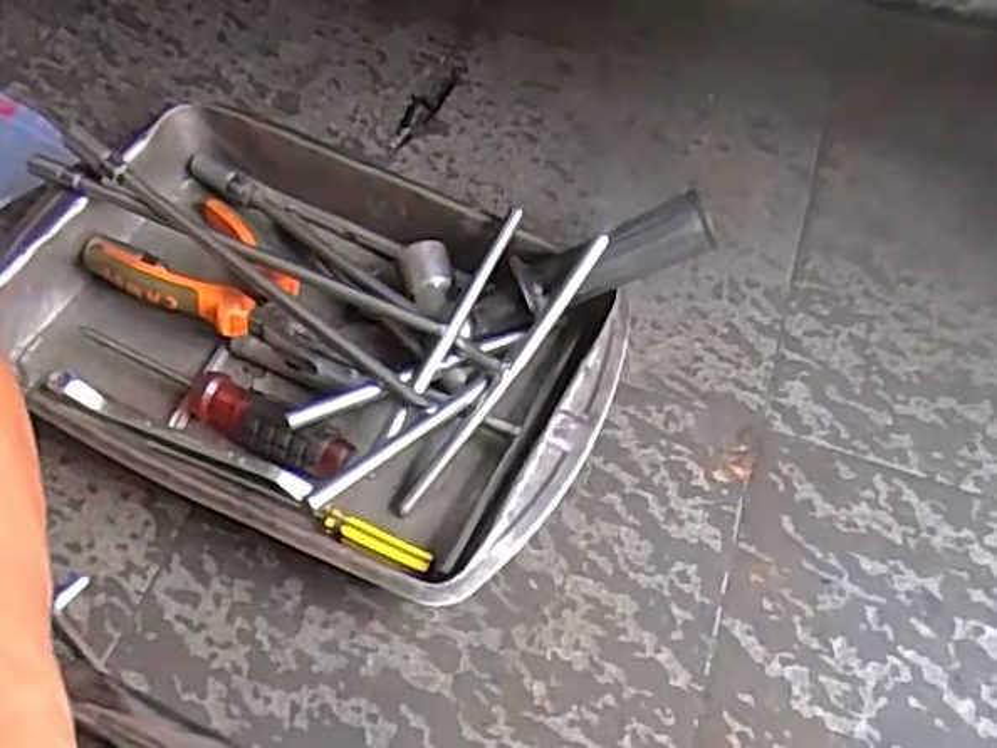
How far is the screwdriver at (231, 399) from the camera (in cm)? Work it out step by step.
Edges: (82, 328), (341, 468)
True span parallel to the image plane ~ 17.2 cm
Span in the image = sqrt((341 - 82)**2 + (468 - 328)**2) = 294 px
Focal length ~ 960 px
Distance from the camera = focal length * true span / span in the image = 960 * 17.2 / 294 = 56.2 cm
